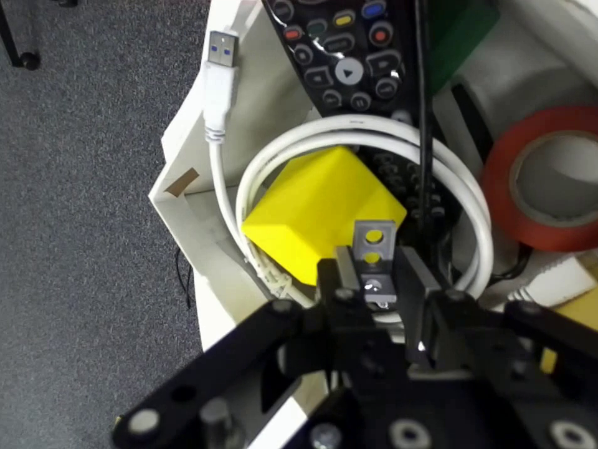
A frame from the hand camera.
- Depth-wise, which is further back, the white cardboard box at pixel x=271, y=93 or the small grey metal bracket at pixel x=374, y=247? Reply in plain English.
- The white cardboard box, I'd say.
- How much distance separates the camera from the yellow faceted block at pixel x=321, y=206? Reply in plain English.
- 182 millimetres from the camera.
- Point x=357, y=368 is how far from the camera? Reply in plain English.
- Depth: 91 millimetres.
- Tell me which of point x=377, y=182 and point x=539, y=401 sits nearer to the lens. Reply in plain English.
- point x=539, y=401
